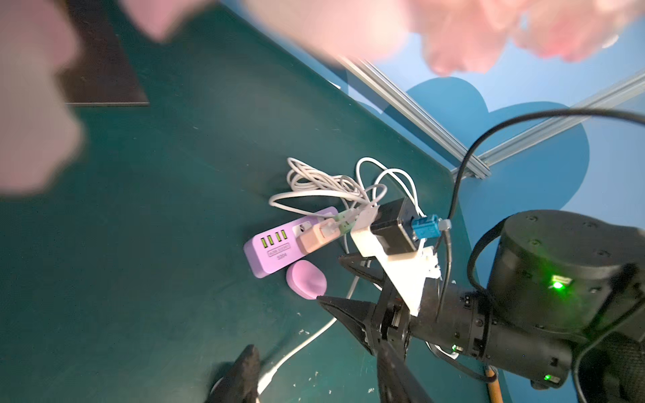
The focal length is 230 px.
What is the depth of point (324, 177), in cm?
37.5
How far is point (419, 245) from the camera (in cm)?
16.7
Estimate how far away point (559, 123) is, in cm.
62.0
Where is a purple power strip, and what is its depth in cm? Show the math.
Position in the image: (272, 251)
Edge pixels: (279, 226), (295, 261)
Span in the image = sqrt((295 - 279)^2 + (261 - 226)^2) = 38 px
Real span ≈ 4.7 cm
Depth = focal length * real span / span in the image = 230 * 4.7 / 38 = 28.4 cm
